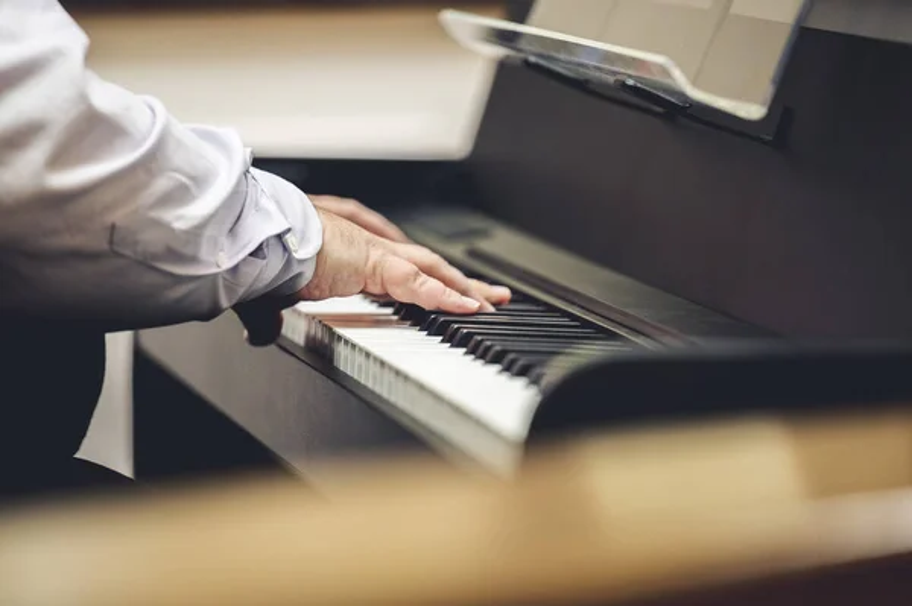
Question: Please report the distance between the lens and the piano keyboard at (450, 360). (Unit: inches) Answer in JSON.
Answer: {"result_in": 44.9}

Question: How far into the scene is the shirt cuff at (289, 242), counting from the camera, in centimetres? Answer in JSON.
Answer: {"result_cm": 120.1}

